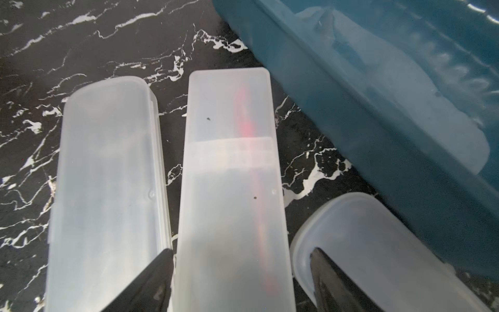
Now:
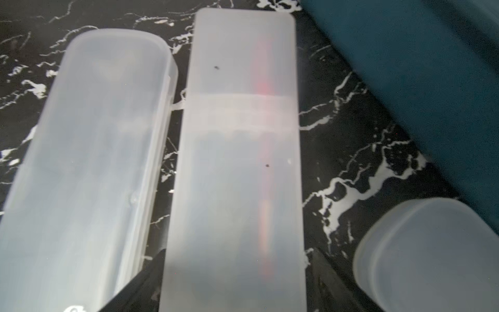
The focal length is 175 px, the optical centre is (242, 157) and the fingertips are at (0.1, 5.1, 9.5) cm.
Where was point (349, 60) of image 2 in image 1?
[285, 88]
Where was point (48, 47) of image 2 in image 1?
[45, 93]
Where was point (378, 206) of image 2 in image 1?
[310, 203]
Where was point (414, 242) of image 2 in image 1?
[334, 231]
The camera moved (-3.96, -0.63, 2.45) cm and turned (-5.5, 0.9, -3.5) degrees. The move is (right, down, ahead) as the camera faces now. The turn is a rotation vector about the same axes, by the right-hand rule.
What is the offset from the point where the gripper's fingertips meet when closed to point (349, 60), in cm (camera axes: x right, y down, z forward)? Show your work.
In image 1: (285, 88)
Lens distortion: small
With the camera's turn undone = (285, 88) rotated by (5.5, -0.9, 3.5) degrees = (289, 71)
Shift in x = 289 − 349 = -60 px
Pixels from centre = 289 − 242 = 47 px
Depth = (focal length × move right − pixels from centre × move ahead) ÷ shift = (175 × (-3.96) − 47 × 2.45) ÷ (-60) = (-693 − 115.15) ÷ (-60) = -808.15 ÷ (-60) = 13.5 cm
Right of the camera ≈ 8.3 cm
Down from the camera ≈ -7.0 cm
Offset = (right, down, depth) − fingertips = (8.3, -7.0, 13.5) − (0.1, 5.1, 9.5) = (8.2, -12.1, 4.0) cm
If I closed now, would that point be between the fingertips? no
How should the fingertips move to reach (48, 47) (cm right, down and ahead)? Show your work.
In image 1: (45, 93)
Lens distortion: small
With the camera's turn undone = (45, 93) rotated by (5.5, -0.9, 3.5) degrees = (35, 59)
Shift in x = 35 − 48 = -13 px
Pixels from centre = 35 − 242 = -207 px
Depth = (focal length × move right − pixels from centre × move ahead) ÷ shift = (175 × (-3.96) − (-207) × 2.45) ÷ (-13) = (-693 − (-507.15)) ÷ (-13) = -185.85 ÷ (-13) = 14.3 cm
Right of the camera ≈ -15.9 cm
Down from the camera ≈ -8.4 cm
Offset = (right, down, depth) − fingertips = (-15.9, -8.4, 14.3) − (0.1, 5.1, 9.5) = (-16.0, -13.5, 4.8) cm
If I closed now, would that point be between the fingertips? no
